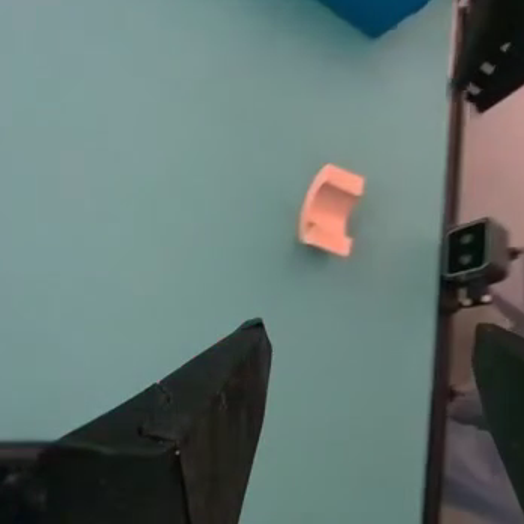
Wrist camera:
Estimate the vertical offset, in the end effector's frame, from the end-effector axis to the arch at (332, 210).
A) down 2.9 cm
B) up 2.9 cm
A) down 2.9 cm
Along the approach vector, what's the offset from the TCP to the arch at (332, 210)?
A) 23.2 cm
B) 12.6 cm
A) 23.2 cm
